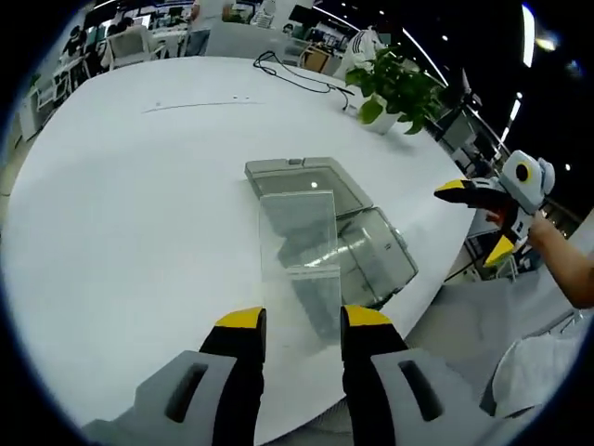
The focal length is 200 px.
Comparing how far the surface at <196, 315> and the surface at <264, 74> are from the camera, the farther is the surface at <264, 74>.
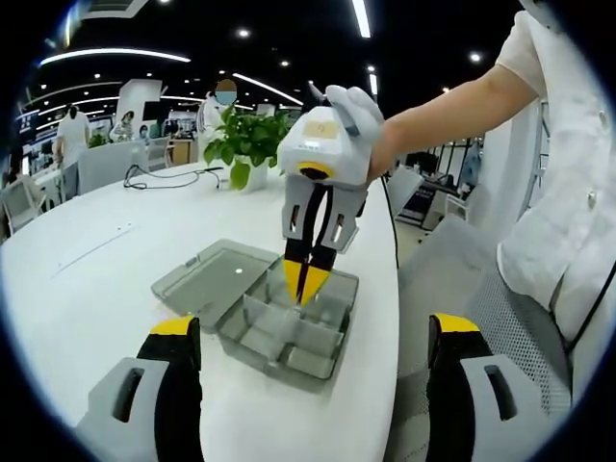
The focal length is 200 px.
Comparing how far the surface at <320, 300> and the surface at <381, 87> are from the camera, the farther is the surface at <381, 87>.
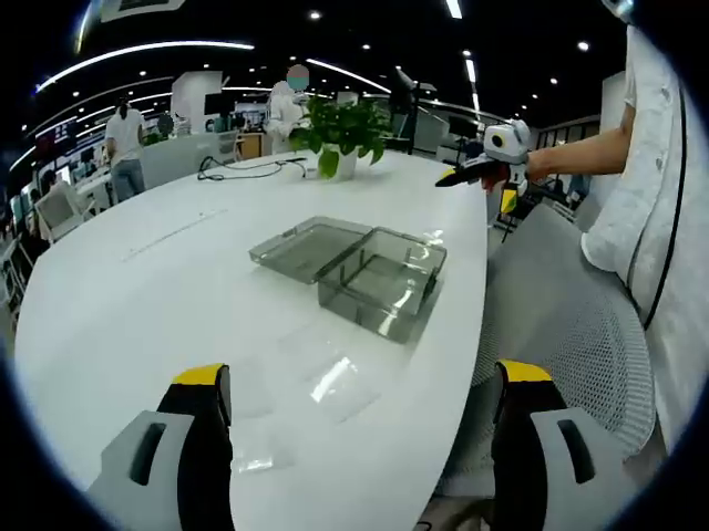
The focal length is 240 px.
Comparing how far the surface at <269, 170> and the surface at <429, 381> are from the camera, the farther is the surface at <269, 170>.
